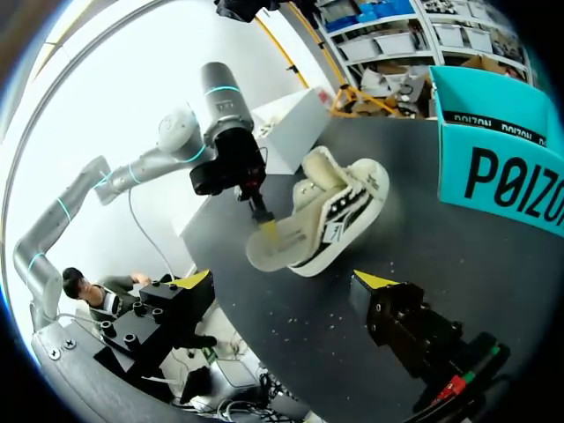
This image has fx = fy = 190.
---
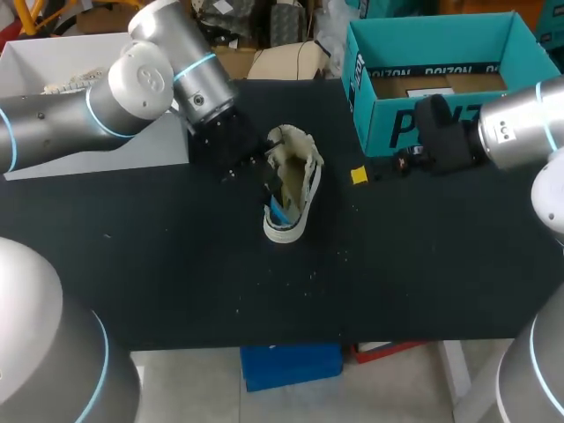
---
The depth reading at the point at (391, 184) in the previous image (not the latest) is 324 mm.
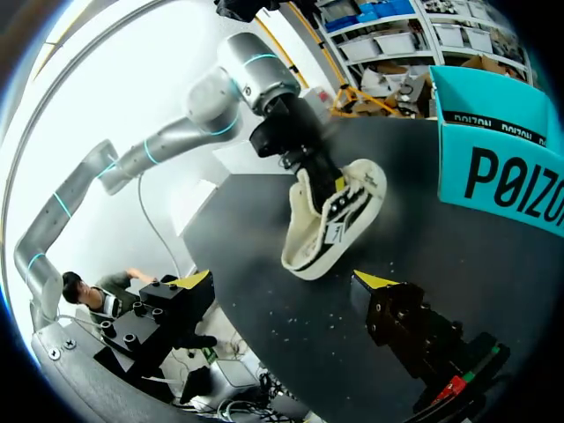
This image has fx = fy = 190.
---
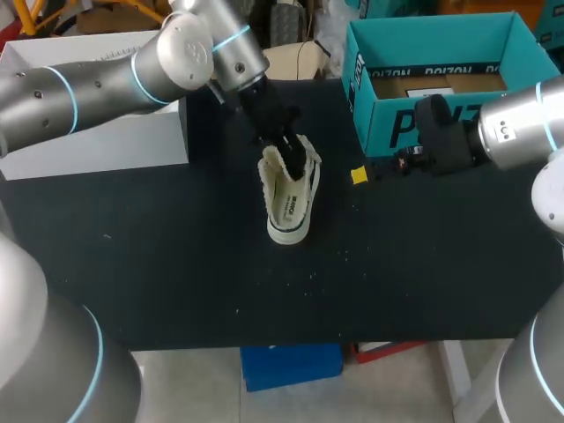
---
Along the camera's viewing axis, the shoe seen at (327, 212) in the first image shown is 261 mm out.
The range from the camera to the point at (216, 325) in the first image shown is 1250 mm.
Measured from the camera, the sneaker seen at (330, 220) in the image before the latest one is 270 mm away.
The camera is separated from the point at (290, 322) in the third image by 275 mm.
